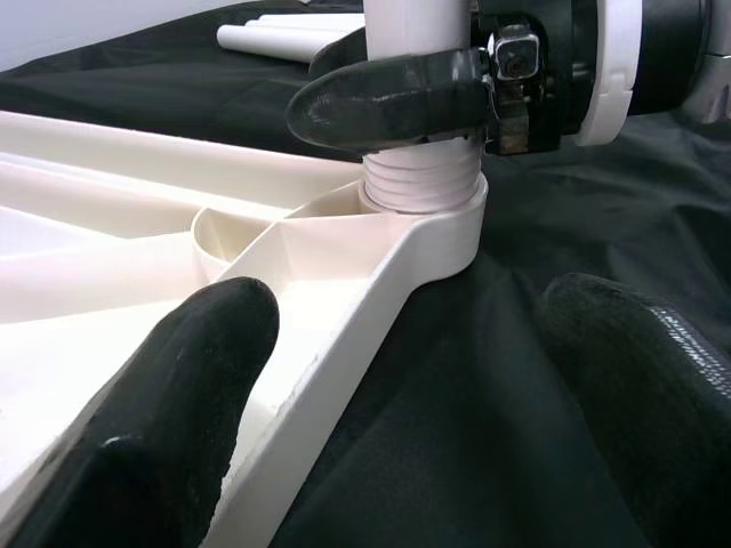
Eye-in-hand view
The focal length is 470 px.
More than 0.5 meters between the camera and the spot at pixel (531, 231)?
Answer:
No
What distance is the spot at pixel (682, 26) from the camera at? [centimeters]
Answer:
Approximately 13.4 centimeters.
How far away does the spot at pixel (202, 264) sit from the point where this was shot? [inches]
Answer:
Estimated at 7.1 inches.
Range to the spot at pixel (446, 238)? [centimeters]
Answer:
I'd estimate 19.1 centimeters.
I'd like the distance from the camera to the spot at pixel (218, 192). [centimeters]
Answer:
Looks like 22.3 centimeters.
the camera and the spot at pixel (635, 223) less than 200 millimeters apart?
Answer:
No
